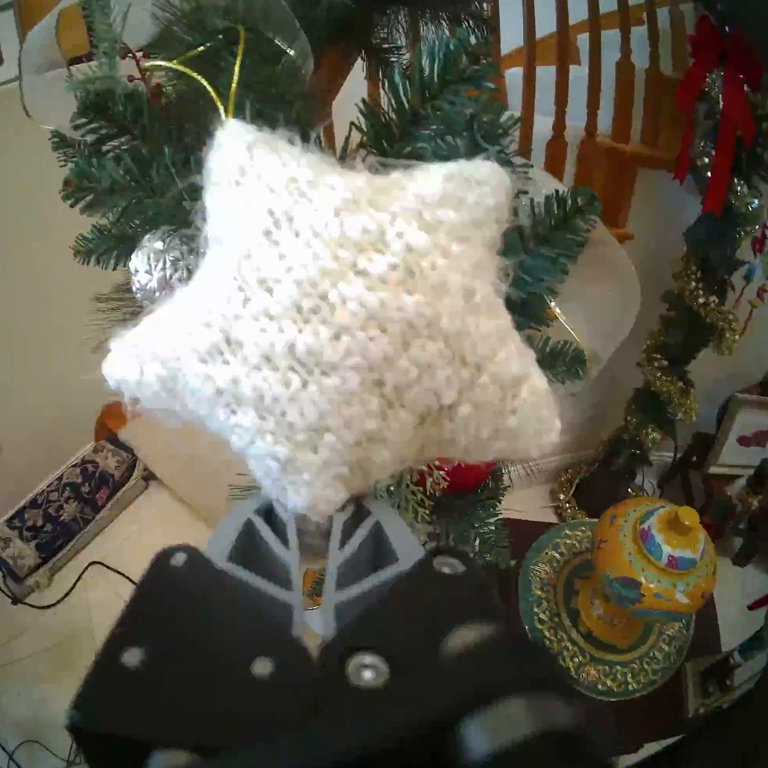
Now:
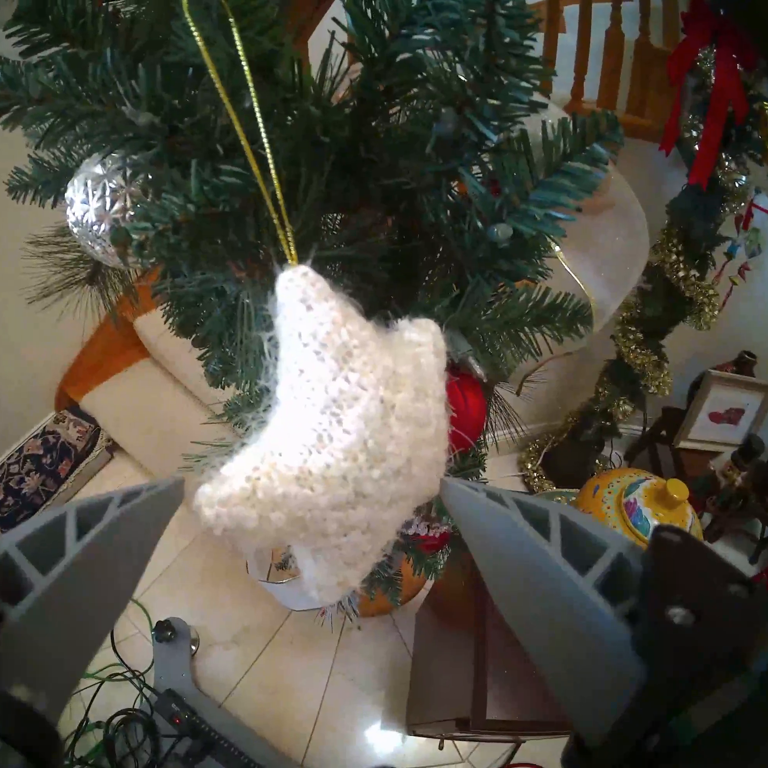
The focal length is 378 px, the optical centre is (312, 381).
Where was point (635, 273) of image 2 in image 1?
[628, 319]
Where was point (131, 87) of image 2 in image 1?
[187, 181]
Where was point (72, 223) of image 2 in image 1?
[137, 288]
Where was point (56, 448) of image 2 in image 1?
[95, 476]
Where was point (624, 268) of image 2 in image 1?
[616, 316]
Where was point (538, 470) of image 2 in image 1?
[570, 501]
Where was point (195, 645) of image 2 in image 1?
hidden
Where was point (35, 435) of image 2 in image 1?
[75, 464]
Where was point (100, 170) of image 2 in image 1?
[161, 245]
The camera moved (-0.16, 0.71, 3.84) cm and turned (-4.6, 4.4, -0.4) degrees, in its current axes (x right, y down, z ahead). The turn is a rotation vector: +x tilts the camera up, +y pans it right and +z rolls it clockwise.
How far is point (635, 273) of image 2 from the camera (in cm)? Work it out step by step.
In image 1: (628, 319)
Lens distortion: too large to triangulate
Depth ~ 19.7 cm
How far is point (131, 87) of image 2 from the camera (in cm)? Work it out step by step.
In image 1: (187, 181)
Lens distortion: too large to triangulate
Depth ~ 16.1 cm
